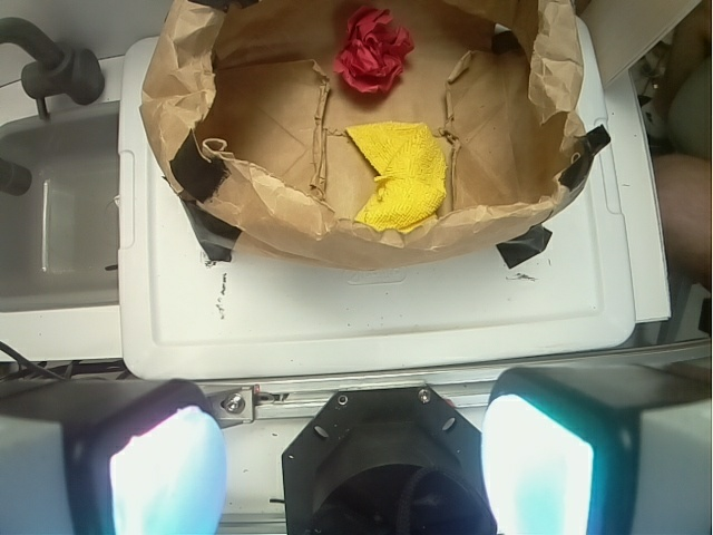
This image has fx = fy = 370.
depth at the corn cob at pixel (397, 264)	No corn cob in this image
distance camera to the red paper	26.5 centimetres
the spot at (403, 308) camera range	29.2 centimetres
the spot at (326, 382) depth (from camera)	28.7 centimetres
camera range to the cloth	26.3 centimetres
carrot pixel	No carrot visible
